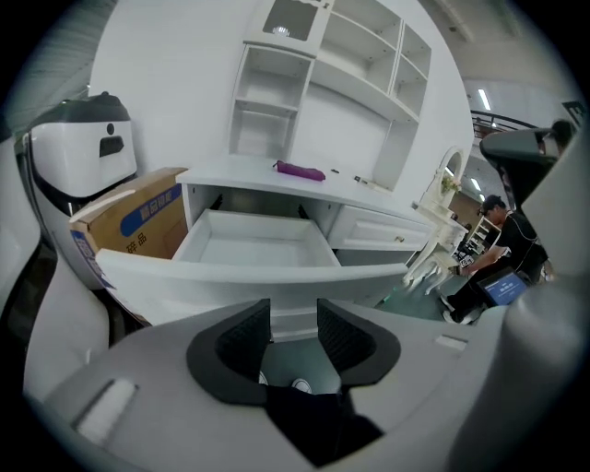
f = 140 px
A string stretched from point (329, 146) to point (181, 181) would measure eighty-two centimetres.
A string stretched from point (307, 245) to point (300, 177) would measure twenty-two centimetres.
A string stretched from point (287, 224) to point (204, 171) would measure twenty-six centimetres.
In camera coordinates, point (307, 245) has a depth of forty-three centimetres.
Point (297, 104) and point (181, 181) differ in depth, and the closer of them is point (181, 181).
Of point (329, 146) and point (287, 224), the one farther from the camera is point (329, 146).
